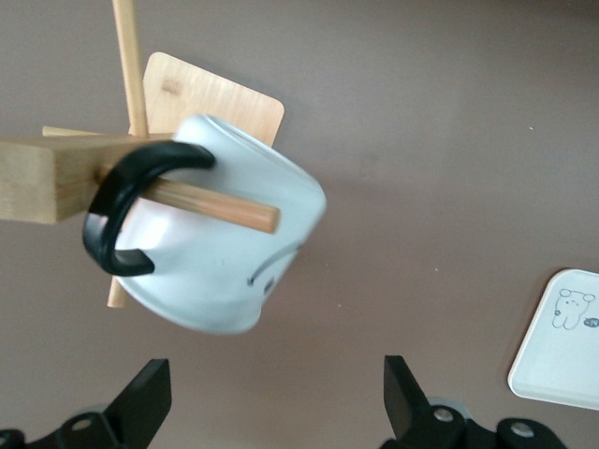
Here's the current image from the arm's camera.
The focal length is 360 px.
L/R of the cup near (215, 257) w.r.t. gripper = Left.
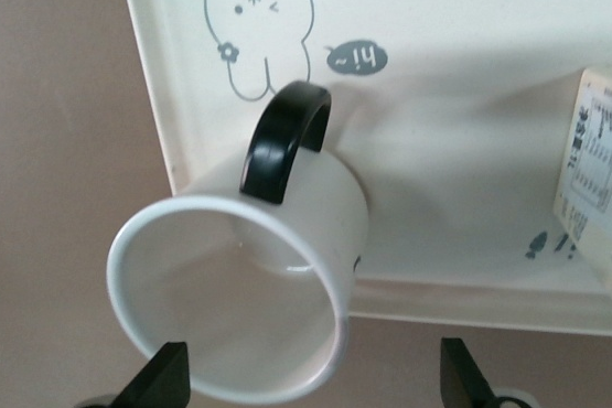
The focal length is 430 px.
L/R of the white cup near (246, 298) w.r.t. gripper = Left.
